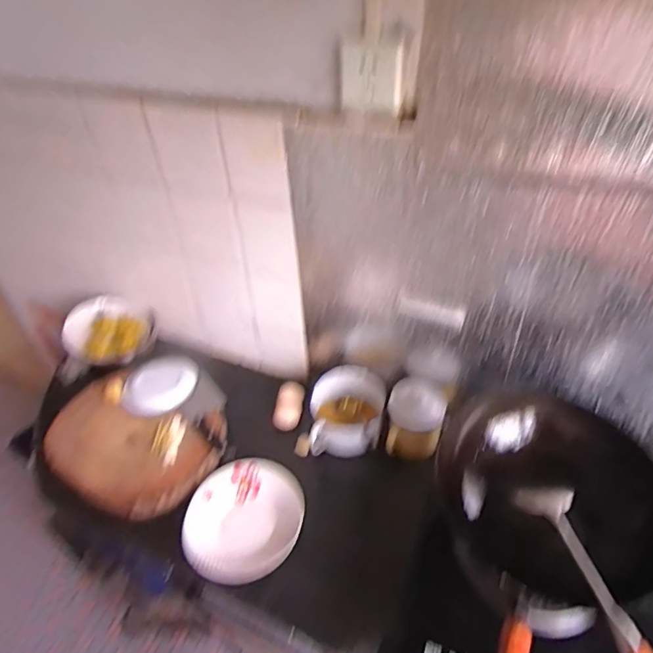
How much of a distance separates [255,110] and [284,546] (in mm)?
674

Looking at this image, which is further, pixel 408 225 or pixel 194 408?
pixel 194 408

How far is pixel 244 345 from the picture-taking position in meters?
1.072

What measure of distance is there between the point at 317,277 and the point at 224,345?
12.73 inches

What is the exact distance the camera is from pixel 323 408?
3.300 feet

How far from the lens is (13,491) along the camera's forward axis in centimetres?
158.1

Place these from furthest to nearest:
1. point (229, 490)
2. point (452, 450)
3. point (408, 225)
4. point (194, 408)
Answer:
point (194, 408), point (229, 490), point (408, 225), point (452, 450)

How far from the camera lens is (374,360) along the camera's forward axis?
0.972 meters

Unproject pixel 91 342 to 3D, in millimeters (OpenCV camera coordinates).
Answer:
(-521, 36, 1068)

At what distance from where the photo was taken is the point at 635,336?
700mm

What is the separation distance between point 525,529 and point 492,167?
1.694 ft

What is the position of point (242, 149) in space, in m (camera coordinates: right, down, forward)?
(-0.136, -0.286, 0.777)

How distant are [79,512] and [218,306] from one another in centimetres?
88.0

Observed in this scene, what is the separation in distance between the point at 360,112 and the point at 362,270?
0.271 m

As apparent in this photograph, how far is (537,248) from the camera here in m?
0.678

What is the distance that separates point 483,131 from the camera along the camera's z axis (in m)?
0.619

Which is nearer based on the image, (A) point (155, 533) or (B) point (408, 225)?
(B) point (408, 225)

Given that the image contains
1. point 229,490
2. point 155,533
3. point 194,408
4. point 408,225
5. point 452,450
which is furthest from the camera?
point 155,533

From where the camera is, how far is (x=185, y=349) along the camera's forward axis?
115.4 cm

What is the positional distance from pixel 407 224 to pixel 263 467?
0.497 metres

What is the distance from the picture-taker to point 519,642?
1.603ft

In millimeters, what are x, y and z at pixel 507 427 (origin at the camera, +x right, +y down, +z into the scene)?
(256, 143, 680)

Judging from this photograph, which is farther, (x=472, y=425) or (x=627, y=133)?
(x=472, y=425)
